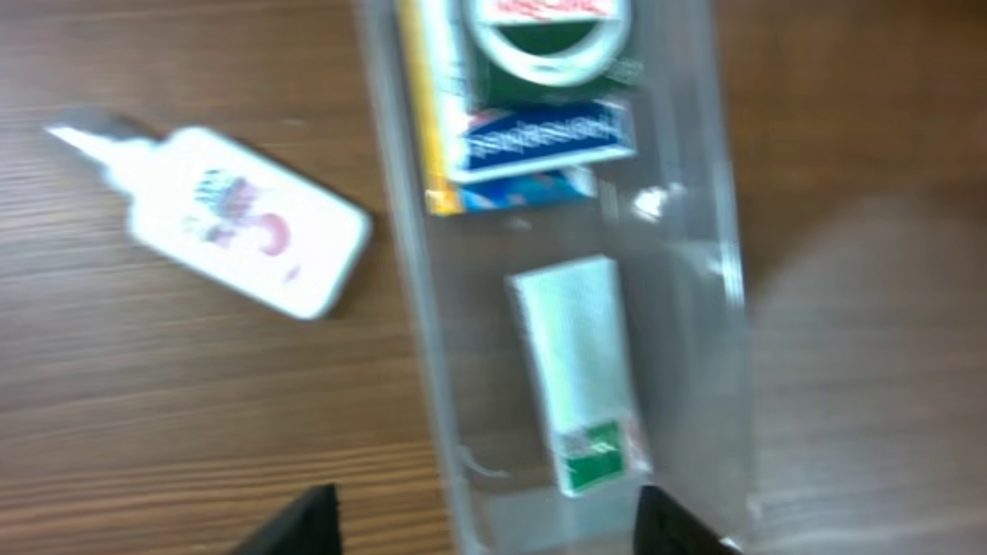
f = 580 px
(1) To move the white bottle at (231, 213) toward the frame edge it is already nearest, should the wrist yaw right or left?
A. left B. right
Solution: B
(2) If this image were projected onto a see-through screen, is the white bottle at (231, 213) on the right or left for viewers behind the screen?
A. right B. left
Solution: A
